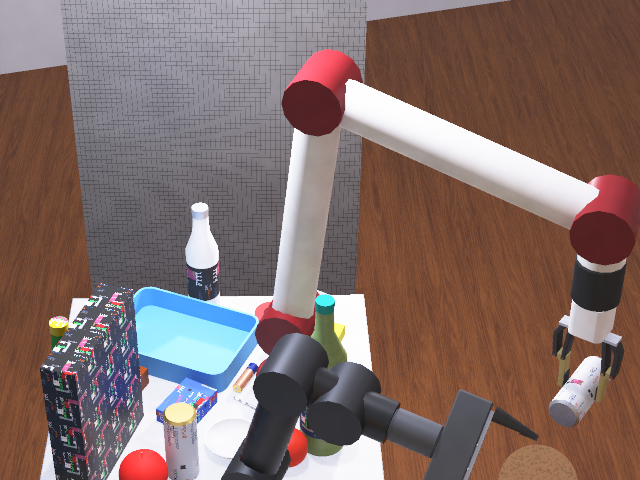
What's the straight distance from the bottle @ [202, 258] over to the surface at [543, 225]?
Around 7.0 feet.

Which object lies further away from the lens, the battery @ [245, 377] or the surface at [543, 225]?
The surface at [543, 225] is deeper.

How far does the can @ [181, 441] lie from the point of view of this shot?
It's roughly 6.7 feet from the lens.

Depth to the box @ [94, 387], please.
The box @ [94, 387] sits about 6.5 feet away.

Tell which is farther away: the surface at [148, 470] or the bottle @ [202, 258].
the bottle @ [202, 258]

How much more distant from the viewpoint is the surface at [390, 51] than the surface at [516, 330]?
Around 4.6 feet deeper.

